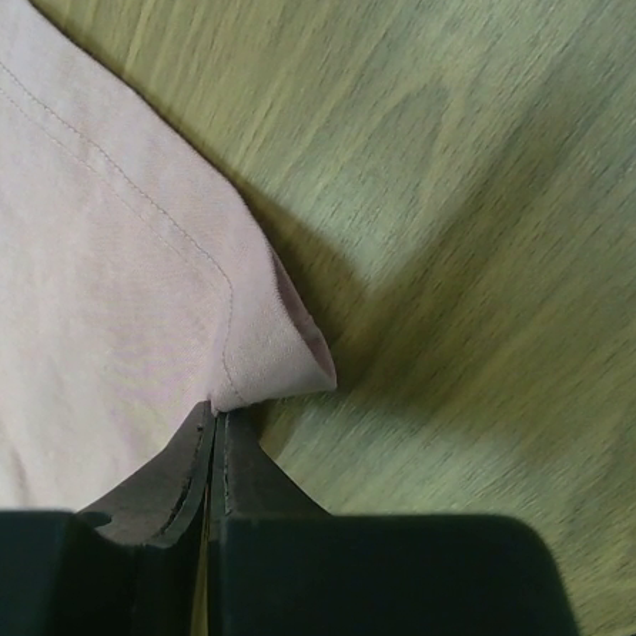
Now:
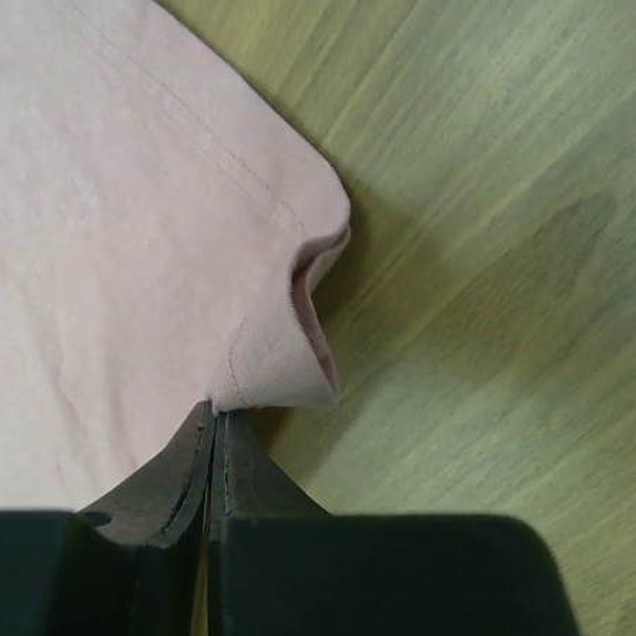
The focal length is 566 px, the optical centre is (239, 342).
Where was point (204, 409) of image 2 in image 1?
on the gripper
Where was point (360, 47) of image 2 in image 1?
out of view
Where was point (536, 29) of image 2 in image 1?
out of view
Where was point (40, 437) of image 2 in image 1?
out of view
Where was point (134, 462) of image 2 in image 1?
[16, 457]
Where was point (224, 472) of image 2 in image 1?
on the gripper
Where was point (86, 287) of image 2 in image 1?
out of view
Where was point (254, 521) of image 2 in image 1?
on the gripper
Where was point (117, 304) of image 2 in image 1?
out of view
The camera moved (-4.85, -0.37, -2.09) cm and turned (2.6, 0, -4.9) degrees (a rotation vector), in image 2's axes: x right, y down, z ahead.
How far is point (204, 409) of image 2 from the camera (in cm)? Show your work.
In image 1: it moves with the camera, so can't triangulate
Depth by eye ≈ 13.5 cm
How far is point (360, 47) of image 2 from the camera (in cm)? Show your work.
In image 1: out of view, so can't triangulate
Depth by eye ≈ 15.6 cm
